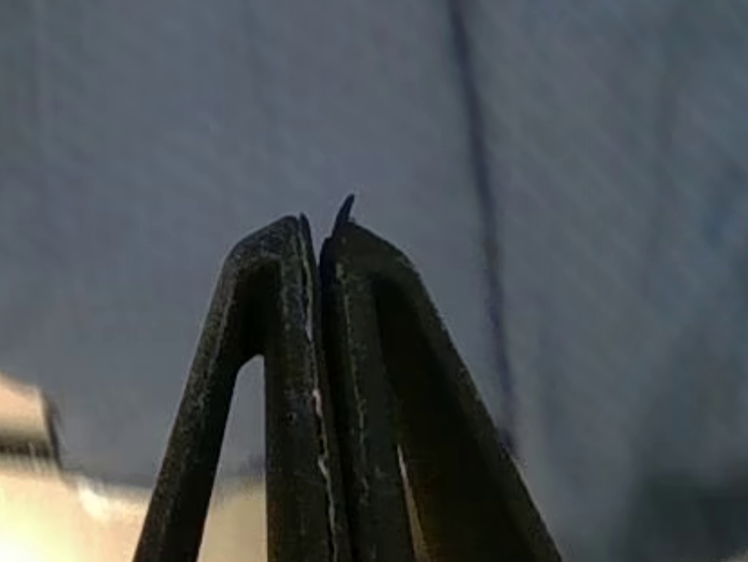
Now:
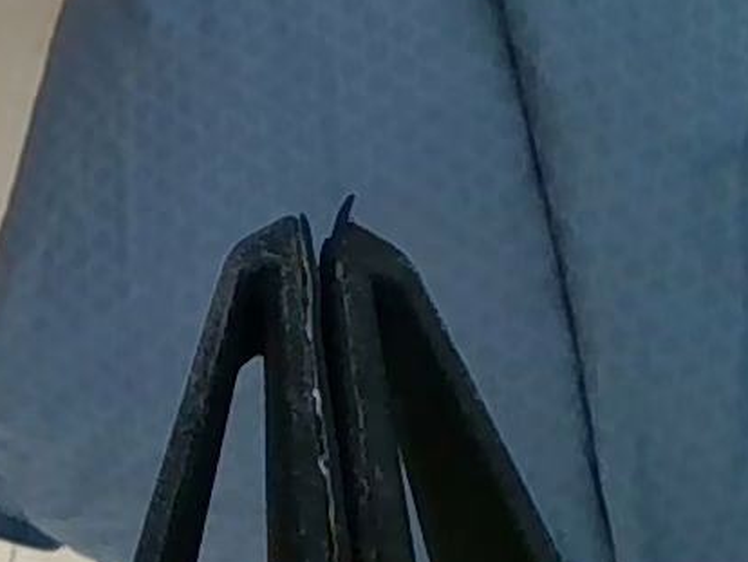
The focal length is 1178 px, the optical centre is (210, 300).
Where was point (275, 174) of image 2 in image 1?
[191, 40]
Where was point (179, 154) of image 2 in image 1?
[90, 15]
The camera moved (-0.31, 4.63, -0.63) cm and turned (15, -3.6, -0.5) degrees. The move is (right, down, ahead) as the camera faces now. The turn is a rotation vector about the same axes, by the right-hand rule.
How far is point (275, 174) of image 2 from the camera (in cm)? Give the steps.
Match in image 1: (191, 40)
Lens distortion: small
With the camera's turn undone = (191, 40) rotated by (-15, 3.6, 0.5) degrees = (266, 353)
Shift in y = 353 - 174 = 179 px
Pixels from centre = 353 - 300 = 53 px
Depth = (focal length * move down - pixels from centre * move ahead) / shift = (1178 * 4.63 - 53 * (-0.63)) / 179 = (5454.14 - (-33.39)) / 179 = 5487.53 / 179 = 30.7 cm
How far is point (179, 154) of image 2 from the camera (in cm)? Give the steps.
Match in image 1: (90, 15)
Lens distortion: small
With the camera's turn undone = (90, 15) rotated by (-15, 3.6, 0.5) degrees = (168, 329)
Shift in y = 329 - 154 = 175 px
Pixels from centre = 329 - 300 = 29 px
Depth = (focal length * move down - pixels from centre * move ahead) / shift = (1178 * 4.63 - 29 * (-0.63)) / 175 = (5454.14 - (-18.27)) / 175 = 5472.41 / 175 = 31.3 cm
